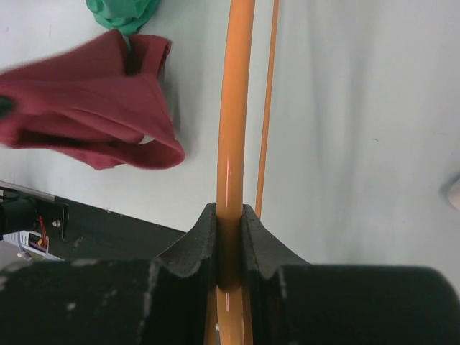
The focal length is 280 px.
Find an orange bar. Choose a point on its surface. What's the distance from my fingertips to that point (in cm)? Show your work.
Where the fingertips would meet: at (230, 206), depth ~ 14.9 cm
Orange bar: at (232, 129), depth ~ 11.5 cm
Forward = object depth - fingertip depth = 11.5 - 14.9 = -3.4 cm
Right of the fingertips ~ 0.1 cm
Down from the fingertips ~ -3.5 cm
Straight-line distance = sqrt(forward**2 + right**2 + down**2) = sqrt((-3.4)**2 + 0.1**2 + (-3.5)**2) = 4.9 cm
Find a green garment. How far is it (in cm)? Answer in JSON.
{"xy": [125, 16], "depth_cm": 37.3}
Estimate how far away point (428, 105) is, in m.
0.295
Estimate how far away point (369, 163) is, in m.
0.321
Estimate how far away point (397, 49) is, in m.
0.304
